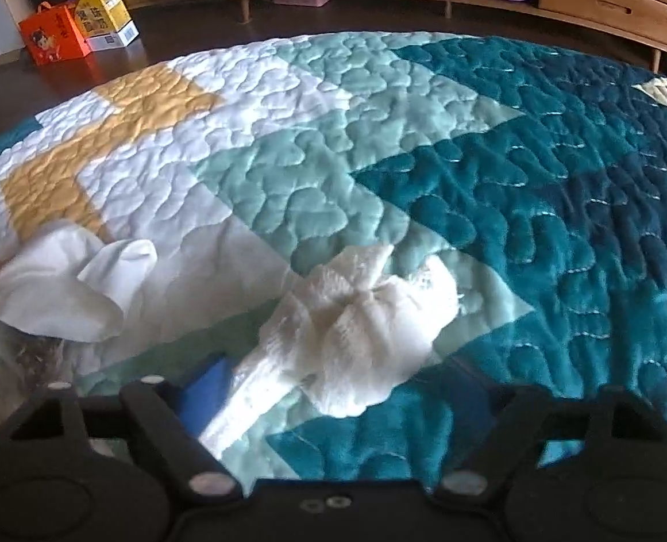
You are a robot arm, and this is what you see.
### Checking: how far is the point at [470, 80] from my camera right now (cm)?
28.0 cm

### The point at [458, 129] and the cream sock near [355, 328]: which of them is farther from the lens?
the point at [458, 129]

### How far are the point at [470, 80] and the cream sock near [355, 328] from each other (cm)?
23.0 cm

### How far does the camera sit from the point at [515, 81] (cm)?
27.7 cm

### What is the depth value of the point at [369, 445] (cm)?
15.3 cm

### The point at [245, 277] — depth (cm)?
20.5 cm

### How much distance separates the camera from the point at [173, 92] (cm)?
31.9 cm

